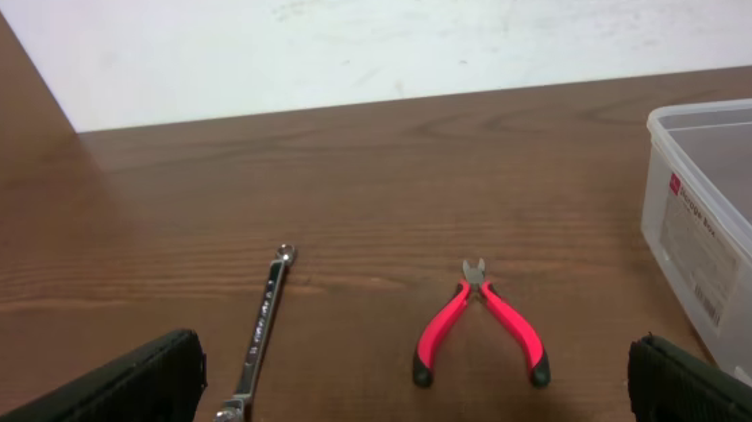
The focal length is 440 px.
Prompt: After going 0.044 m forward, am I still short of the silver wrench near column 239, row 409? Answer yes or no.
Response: Yes.

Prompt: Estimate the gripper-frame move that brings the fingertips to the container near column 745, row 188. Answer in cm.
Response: The TCP reaches the container near column 745, row 188 after a tool-frame translation of 25.4 cm right, 6.6 cm down and 23.6 cm forward.

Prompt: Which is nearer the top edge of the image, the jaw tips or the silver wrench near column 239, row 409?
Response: The jaw tips are nearer the top of the image than the silver wrench near column 239, row 409.

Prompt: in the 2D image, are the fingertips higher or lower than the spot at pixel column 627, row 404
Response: In the 2D image, the fingertips appear higher than the spot at pixel column 627, row 404.

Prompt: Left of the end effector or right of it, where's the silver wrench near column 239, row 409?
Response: Left for the silver wrench near column 239, row 409.

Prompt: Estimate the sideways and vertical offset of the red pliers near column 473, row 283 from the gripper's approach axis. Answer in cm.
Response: To line the gripper up with the red pliers near column 473, row 283 in its own frame, it should move 3.9 cm right and 11.6 cm down.

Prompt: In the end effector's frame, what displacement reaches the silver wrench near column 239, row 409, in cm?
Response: Shift 10.5 cm left, 15.1 cm down and 10.6 cm forward.

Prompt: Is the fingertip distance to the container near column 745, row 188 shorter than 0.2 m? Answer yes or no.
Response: No.

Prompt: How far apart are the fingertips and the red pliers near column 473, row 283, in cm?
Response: Around 22.0 cm to the red pliers near column 473, row 283.

